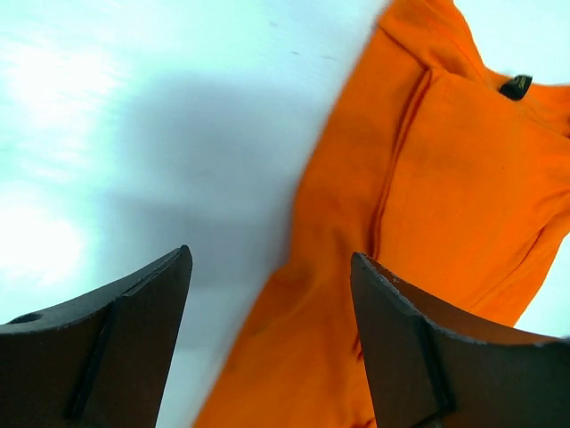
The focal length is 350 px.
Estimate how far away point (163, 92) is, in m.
0.155
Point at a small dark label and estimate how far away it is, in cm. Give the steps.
Location: (515, 88)
Endpoints: (509, 97), (522, 74)
Size in the image = √((522 - 509)² + (97 - 74)²) = 26 px
True size ≈ 1.7 cm
Depth = focal length · true size / size in the image = 350 · 1.7 / 26 = 22.9 cm
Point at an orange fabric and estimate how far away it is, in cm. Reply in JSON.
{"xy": [438, 176], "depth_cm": 21.0}
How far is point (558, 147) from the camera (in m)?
0.243
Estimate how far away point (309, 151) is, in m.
0.186
